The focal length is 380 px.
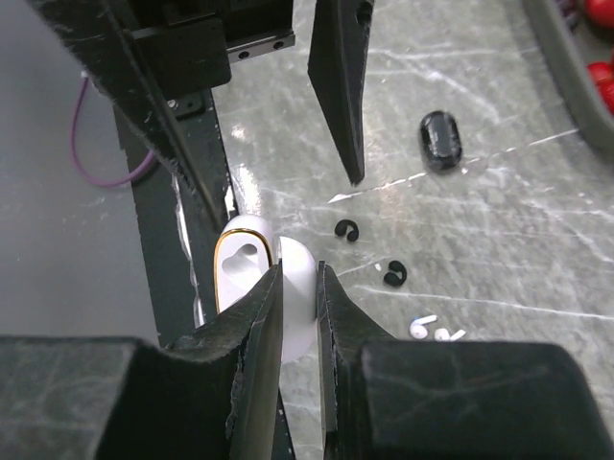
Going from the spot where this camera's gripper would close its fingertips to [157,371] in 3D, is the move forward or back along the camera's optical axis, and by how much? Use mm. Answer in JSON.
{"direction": "back", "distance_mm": 111}

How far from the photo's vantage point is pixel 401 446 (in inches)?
1.12

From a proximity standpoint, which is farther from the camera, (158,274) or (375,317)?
(158,274)

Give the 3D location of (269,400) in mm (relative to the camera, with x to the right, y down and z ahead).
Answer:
(-12, 44, 97)

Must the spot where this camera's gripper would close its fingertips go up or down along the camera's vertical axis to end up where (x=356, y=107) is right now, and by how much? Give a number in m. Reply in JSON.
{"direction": "up", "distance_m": 0.075}

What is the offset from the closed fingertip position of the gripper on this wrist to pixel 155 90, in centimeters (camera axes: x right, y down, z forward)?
(-5.8, -7.4, 0.1)

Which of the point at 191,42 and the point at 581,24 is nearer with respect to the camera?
the point at 191,42

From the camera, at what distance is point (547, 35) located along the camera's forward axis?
1.316 ft

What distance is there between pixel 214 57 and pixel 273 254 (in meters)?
0.106

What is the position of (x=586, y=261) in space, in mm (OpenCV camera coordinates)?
(278, 34, 380)

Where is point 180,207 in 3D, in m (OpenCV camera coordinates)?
(-0.155, -0.024, 0.437)

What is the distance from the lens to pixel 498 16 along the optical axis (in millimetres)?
445

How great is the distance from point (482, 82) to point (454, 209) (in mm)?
155

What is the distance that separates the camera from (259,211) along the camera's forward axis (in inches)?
16.96

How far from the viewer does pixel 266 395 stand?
0.297 ft

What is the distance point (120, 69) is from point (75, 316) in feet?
1.278

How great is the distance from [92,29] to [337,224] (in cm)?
30.5

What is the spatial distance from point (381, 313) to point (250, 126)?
0.866ft

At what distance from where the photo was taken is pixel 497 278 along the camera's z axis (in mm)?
387

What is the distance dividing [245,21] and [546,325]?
382 millimetres

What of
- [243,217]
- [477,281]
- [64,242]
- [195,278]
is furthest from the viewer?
[64,242]

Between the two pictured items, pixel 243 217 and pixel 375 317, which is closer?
pixel 243 217

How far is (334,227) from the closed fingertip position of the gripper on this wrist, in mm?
270

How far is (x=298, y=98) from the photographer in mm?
454

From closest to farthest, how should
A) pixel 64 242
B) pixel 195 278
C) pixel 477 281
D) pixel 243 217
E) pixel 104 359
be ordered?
pixel 104 359 → pixel 243 217 → pixel 477 281 → pixel 195 278 → pixel 64 242

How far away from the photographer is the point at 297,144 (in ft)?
1.450

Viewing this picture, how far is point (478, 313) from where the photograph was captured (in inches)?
15.04
